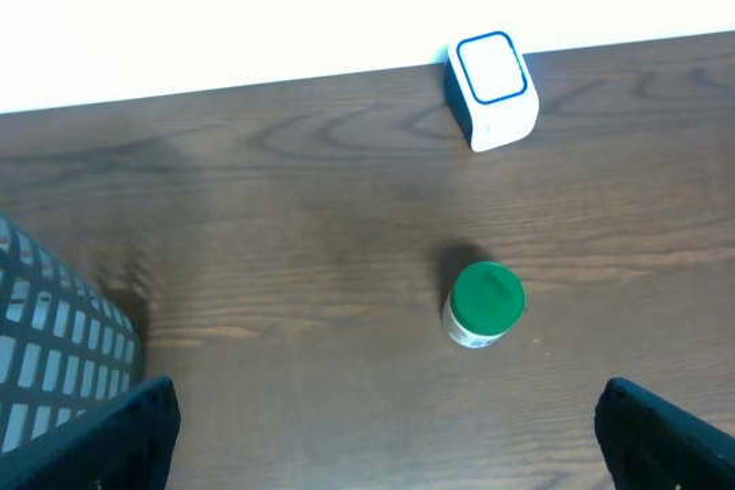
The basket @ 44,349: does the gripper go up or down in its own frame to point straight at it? The gripper should go down.
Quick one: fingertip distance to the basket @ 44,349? 11.7 in from the fingertips.
